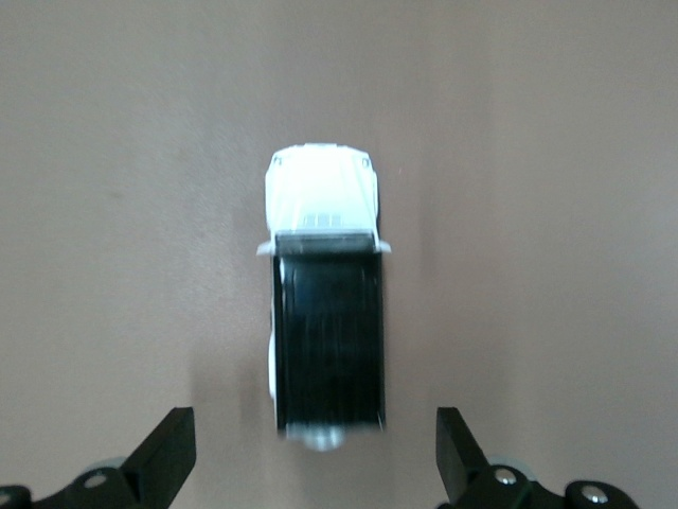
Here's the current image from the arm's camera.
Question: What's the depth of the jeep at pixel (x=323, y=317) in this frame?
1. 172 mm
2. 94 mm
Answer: 1

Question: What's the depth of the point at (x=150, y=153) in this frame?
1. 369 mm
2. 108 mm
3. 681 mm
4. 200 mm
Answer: 4

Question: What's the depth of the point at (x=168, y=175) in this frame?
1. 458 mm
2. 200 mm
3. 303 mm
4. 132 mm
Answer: 2

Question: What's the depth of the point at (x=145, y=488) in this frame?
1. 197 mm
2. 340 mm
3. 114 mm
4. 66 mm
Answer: 3

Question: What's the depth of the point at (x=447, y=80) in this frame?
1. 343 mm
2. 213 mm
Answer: 2

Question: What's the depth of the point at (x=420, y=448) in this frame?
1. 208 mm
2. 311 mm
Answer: 1

